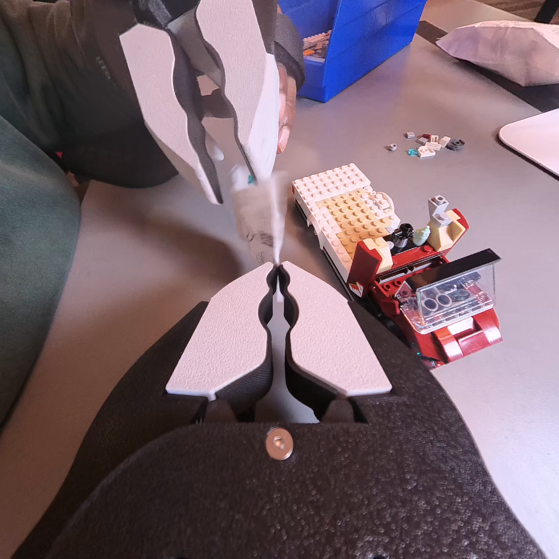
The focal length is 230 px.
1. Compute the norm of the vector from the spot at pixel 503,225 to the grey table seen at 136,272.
325 mm.
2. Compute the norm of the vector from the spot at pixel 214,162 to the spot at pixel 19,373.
263 mm.
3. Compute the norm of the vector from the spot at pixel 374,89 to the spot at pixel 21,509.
548 mm.
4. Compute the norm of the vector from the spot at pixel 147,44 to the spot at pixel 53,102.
255 mm.
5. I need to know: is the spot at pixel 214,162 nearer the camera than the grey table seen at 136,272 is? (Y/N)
N.
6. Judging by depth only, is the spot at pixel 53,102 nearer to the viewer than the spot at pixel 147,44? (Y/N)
N.
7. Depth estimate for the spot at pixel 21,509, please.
131 mm.
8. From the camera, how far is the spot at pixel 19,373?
163 mm.
